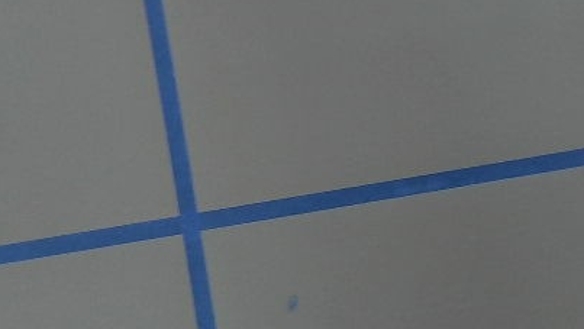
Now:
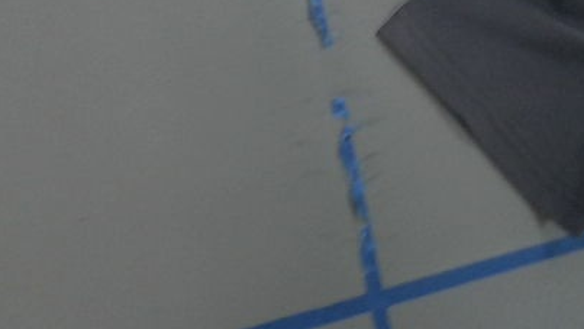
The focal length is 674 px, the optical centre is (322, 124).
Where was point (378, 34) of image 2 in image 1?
out of view
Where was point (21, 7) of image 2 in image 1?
out of view
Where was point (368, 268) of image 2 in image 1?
out of view
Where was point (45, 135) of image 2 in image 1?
out of view
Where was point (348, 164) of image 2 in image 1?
out of view
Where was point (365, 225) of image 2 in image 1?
out of view
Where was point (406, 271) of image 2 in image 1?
out of view
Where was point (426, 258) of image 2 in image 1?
out of view
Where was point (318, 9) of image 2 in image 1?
out of view
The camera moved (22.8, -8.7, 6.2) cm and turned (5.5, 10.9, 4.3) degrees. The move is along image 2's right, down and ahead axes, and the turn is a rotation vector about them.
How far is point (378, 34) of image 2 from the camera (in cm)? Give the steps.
Match in image 1: out of view, so can't triangulate
Depth by eye ≈ 39.6 cm
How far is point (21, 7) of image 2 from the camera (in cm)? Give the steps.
Match in image 1: out of view, so can't triangulate
Depth by eye ≈ 35.2 cm
